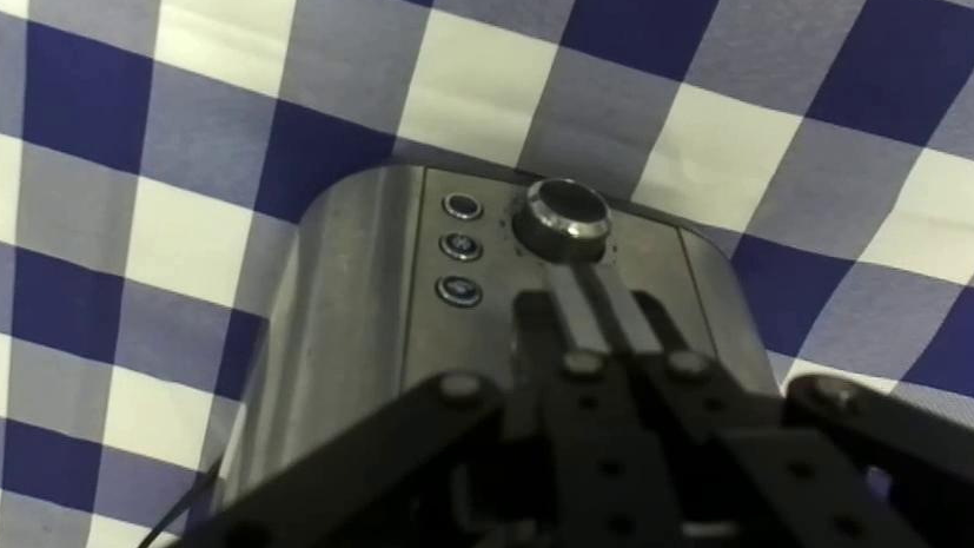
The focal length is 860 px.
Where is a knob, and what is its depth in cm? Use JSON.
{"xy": [563, 220], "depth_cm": 24.3}
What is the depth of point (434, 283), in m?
0.226
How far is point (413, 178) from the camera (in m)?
0.269
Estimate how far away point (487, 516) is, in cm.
12.3
